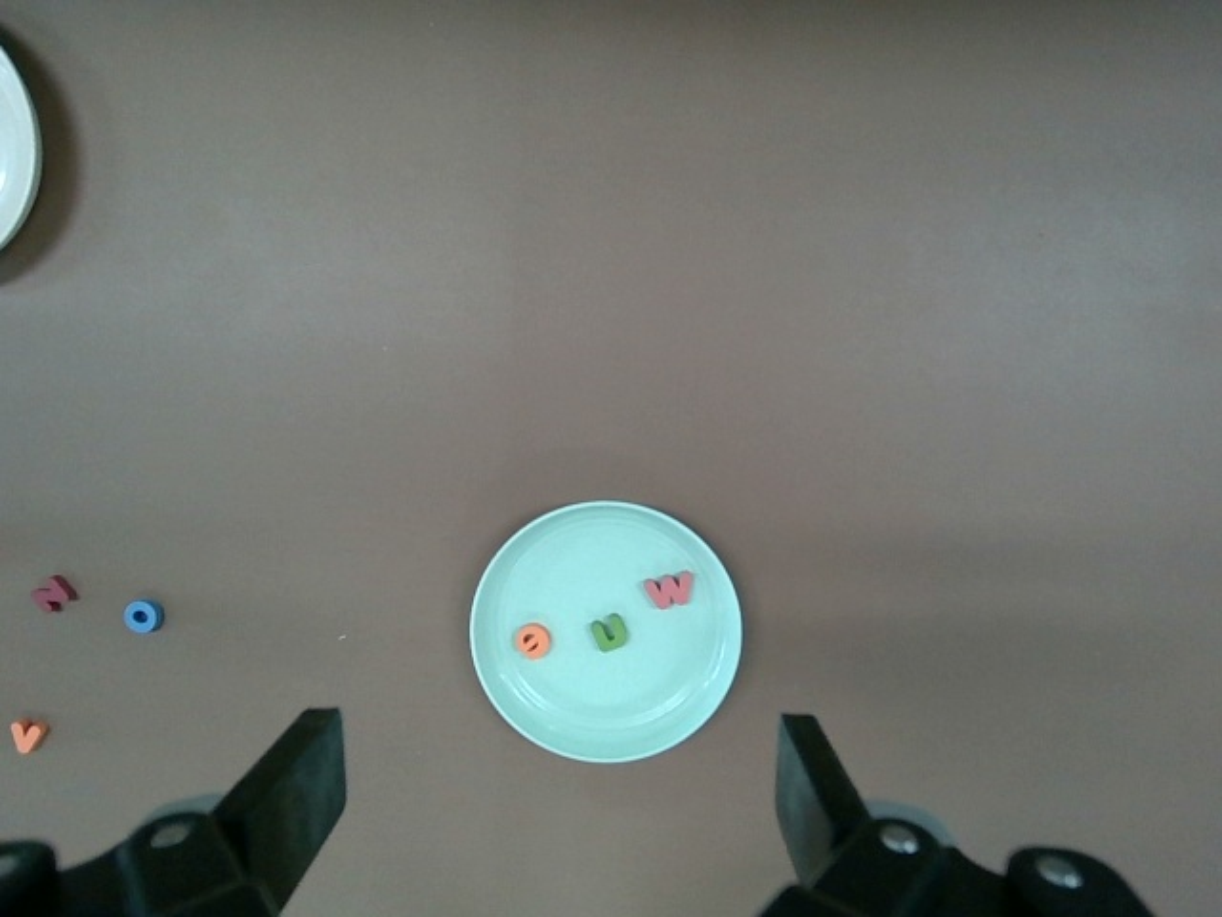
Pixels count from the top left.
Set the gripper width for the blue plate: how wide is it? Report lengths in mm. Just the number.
199
